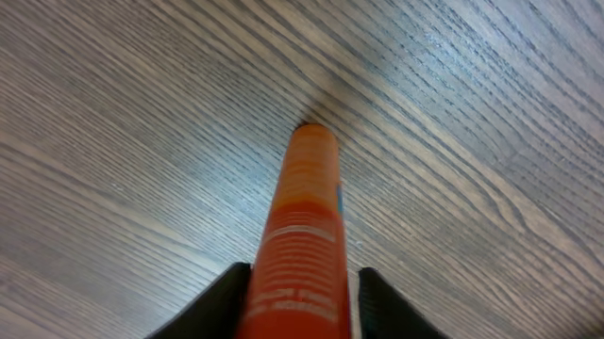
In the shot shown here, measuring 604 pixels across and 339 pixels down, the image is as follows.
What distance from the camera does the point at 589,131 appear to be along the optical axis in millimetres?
148

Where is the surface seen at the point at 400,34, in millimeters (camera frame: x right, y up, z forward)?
(44, 62, 139)

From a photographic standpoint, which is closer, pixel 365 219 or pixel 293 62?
pixel 293 62

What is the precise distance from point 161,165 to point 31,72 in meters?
0.085

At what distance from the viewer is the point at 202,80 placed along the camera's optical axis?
6.28 inches

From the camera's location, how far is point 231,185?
0.187 m

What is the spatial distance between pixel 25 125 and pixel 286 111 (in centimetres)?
16.3

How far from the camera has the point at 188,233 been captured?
8.23 inches

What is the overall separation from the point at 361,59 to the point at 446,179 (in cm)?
8.0

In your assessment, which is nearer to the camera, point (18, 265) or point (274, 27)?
point (274, 27)

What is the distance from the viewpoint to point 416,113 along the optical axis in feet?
0.505

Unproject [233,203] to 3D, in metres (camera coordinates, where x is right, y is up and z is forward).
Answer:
(-0.044, -0.021, 0.193)

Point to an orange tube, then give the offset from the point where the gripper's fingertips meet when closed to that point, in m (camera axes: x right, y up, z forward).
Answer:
(307, 207), offset (0.002, 0.021, 0.006)

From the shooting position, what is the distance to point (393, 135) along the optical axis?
0.527 ft

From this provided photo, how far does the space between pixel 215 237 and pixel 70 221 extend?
0.358ft

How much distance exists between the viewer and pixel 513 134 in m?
0.153

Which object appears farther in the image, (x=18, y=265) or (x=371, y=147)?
(x=18, y=265)

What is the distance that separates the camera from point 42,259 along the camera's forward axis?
0.241 meters
